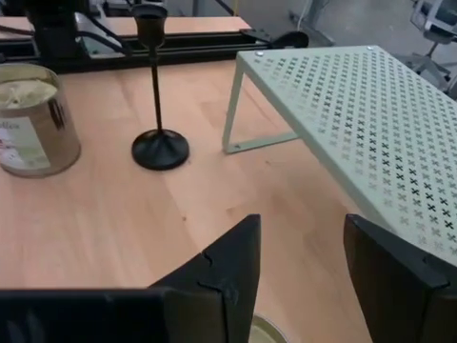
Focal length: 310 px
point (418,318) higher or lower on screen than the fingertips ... Lower.
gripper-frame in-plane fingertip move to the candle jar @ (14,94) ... 25.3 centimetres to the left, 2.4 centimetres up.
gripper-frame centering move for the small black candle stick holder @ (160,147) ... 14.2 centimetres to the left, 4.3 centimetres down.
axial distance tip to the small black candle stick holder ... 25.8 centimetres.
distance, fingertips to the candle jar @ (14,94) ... 32.4 centimetres.
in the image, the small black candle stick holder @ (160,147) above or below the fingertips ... Above.
